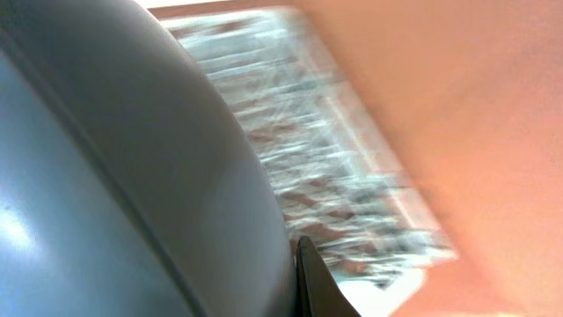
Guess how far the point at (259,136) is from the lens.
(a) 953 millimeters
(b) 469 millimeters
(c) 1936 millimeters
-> b
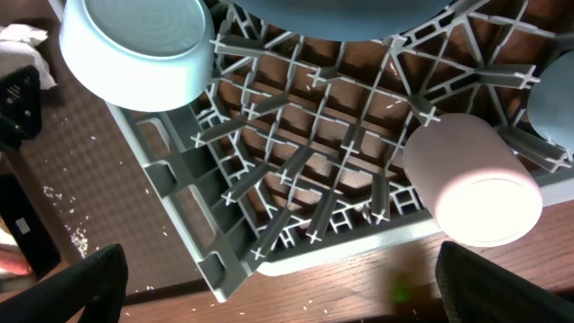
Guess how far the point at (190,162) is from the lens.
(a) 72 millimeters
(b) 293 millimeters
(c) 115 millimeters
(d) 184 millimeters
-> b
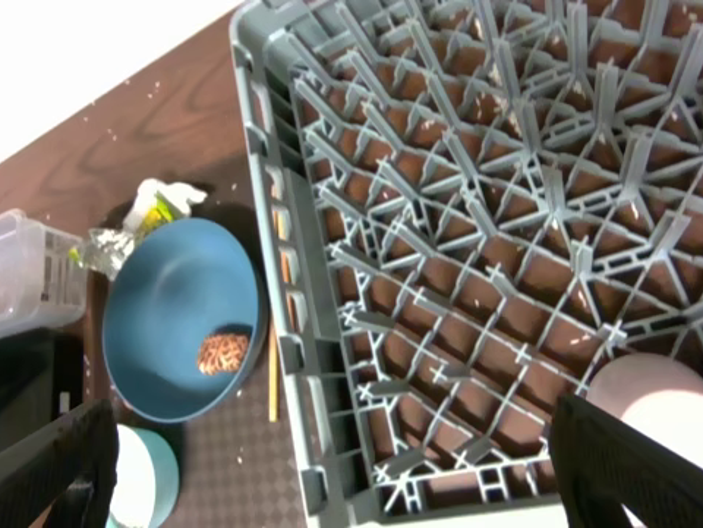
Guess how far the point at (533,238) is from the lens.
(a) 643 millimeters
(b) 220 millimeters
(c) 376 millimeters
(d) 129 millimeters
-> c
